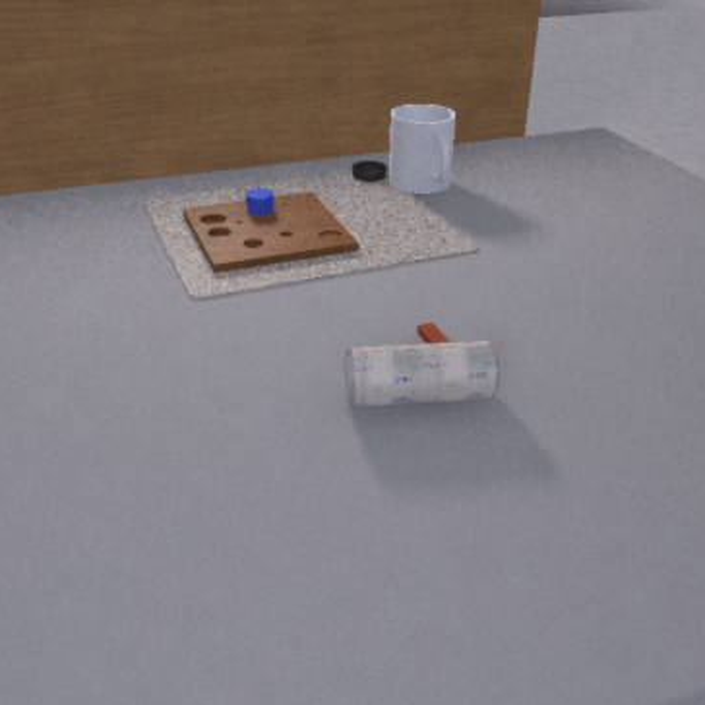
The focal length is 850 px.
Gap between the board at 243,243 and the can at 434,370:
26cm
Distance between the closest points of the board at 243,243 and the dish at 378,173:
10cm
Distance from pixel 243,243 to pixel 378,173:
29cm
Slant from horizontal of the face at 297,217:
0 deg
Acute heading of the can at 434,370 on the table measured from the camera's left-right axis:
6 deg
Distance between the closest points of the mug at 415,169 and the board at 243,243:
12cm
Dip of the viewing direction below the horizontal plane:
32 deg
